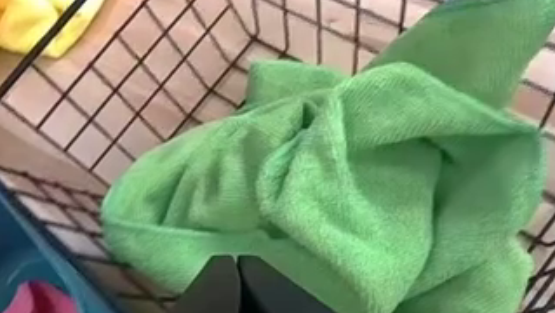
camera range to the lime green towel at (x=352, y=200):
26.0 centimeters
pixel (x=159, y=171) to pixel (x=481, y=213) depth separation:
6.3 centimeters
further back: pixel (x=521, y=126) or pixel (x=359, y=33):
pixel (x=359, y=33)
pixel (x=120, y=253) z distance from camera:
28.4 centimeters
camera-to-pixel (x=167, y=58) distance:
44.0 centimeters
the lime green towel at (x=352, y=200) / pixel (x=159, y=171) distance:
11.7 centimeters
